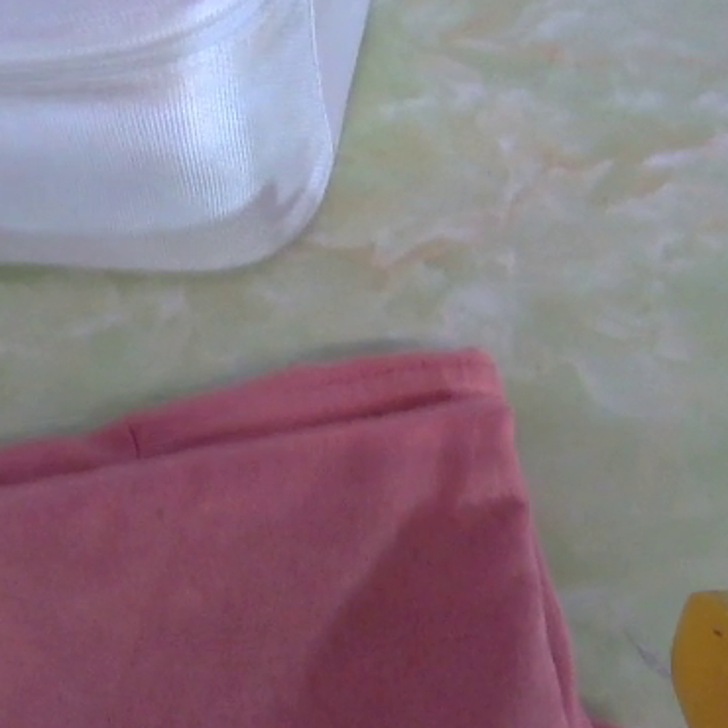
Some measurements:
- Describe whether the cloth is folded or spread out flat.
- The cloth is folded.
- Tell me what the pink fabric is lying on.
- A pale green marbled surface
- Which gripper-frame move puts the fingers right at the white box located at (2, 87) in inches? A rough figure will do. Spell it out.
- Three inches left, then one inch up, then five inches forward.
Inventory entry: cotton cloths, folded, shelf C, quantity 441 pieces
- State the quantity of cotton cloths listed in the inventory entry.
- 441 pieces
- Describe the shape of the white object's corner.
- Rounded
